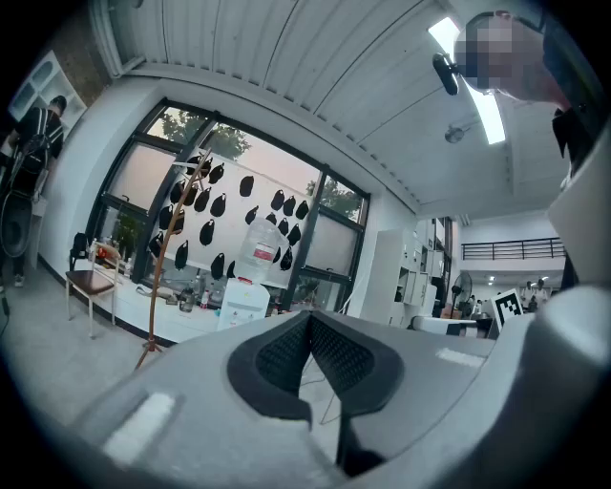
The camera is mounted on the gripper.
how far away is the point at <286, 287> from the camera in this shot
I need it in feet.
I'd say 5.4 ft.
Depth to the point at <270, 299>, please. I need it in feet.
Its depth is about 5.4 ft.
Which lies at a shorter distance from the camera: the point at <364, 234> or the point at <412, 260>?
The point at <412, 260>, I think.
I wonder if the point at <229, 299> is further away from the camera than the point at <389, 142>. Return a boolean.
false
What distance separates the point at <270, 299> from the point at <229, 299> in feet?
Around 3.0 ft.
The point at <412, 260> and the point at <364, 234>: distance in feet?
Around 2.6 ft.
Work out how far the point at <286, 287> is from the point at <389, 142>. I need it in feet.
About 7.5 ft, straight-line.
